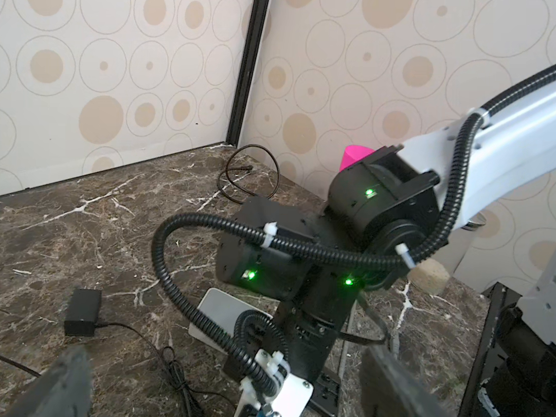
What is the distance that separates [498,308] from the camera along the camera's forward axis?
722 mm

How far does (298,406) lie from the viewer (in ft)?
0.99

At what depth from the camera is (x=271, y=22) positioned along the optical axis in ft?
2.98

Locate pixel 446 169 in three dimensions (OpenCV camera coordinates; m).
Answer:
(0.120, -0.028, 0.274)

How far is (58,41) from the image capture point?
549 millimetres

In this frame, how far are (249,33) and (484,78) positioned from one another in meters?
0.56

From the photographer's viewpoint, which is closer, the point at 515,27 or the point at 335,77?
the point at 515,27

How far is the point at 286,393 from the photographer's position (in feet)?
1.00

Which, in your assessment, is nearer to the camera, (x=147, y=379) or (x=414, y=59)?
(x=147, y=379)

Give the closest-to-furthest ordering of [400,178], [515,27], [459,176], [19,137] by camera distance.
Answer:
[459,176] < [400,178] < [19,137] < [515,27]

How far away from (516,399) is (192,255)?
459 mm

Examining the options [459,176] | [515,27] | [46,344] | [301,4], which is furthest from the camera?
[301,4]

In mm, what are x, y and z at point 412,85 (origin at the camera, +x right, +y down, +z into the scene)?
(278, -249, 767)

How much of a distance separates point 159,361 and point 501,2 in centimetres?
78.2

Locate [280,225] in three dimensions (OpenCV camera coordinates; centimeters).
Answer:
(-0.1, 1.1, 27.2)

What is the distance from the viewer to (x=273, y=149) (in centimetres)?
101.3

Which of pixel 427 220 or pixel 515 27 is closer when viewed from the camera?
pixel 427 220

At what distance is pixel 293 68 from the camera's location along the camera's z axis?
2.978 ft

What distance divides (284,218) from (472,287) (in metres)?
0.68

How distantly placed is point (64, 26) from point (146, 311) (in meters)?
0.49

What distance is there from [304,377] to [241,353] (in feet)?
0.30

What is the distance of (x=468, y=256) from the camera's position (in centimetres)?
81.7

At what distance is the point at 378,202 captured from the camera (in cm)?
27.4
